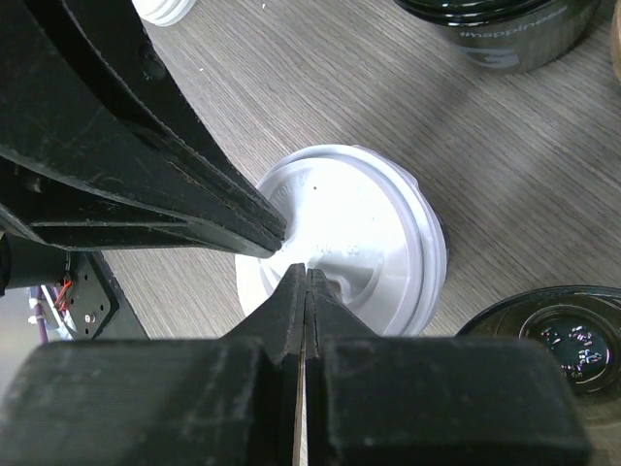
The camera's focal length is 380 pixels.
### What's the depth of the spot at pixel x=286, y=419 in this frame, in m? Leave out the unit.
0.061

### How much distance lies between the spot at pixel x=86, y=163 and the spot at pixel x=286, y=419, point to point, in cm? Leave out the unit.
6.6

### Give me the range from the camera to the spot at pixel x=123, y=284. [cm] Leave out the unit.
37.4

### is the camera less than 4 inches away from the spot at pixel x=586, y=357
no

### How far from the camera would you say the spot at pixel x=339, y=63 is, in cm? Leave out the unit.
24.7

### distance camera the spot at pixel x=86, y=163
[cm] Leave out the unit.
8.0

